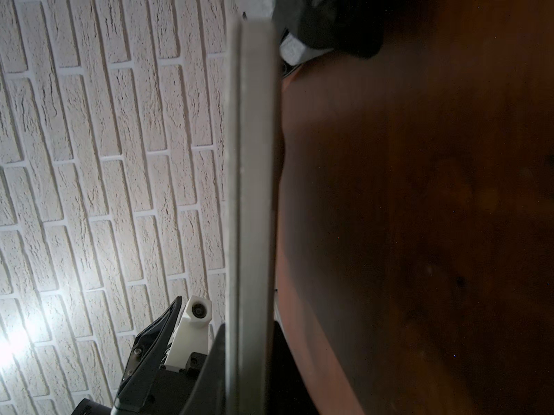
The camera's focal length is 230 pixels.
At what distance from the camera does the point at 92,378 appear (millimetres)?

549 millimetres

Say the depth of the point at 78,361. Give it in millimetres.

534 millimetres

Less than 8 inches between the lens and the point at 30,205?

No

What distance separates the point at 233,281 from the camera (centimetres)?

5.8 centimetres

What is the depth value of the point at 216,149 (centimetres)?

49.8 centimetres

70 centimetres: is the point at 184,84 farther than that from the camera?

No

